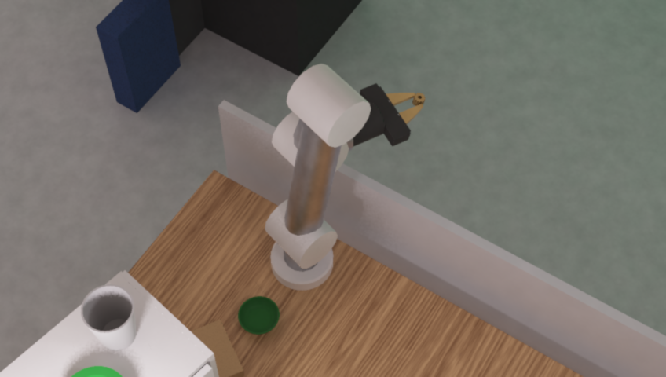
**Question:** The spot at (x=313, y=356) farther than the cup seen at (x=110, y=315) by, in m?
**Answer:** 0.36 metres

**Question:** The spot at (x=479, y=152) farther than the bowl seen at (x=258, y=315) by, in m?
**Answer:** 1.31 metres

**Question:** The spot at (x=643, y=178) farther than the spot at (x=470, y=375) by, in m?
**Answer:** 1.32 metres

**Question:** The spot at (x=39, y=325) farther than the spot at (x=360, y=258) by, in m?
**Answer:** 0.89 metres

